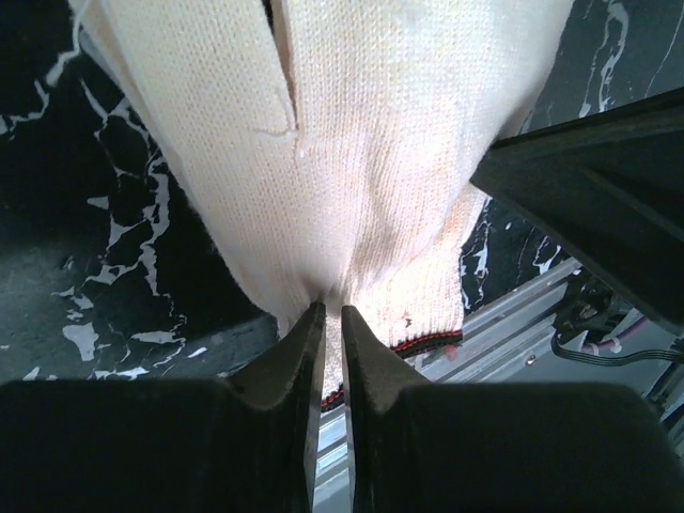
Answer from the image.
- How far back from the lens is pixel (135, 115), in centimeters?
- approximately 9.4 cm
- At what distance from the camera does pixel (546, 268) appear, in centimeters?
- approximately 25.2 cm
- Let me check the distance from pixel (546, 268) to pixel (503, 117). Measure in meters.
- approximately 0.150 m
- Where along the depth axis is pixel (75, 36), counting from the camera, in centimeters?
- approximately 8.1 cm
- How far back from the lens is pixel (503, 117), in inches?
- approximately 5.2 in
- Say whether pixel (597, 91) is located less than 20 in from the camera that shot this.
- yes
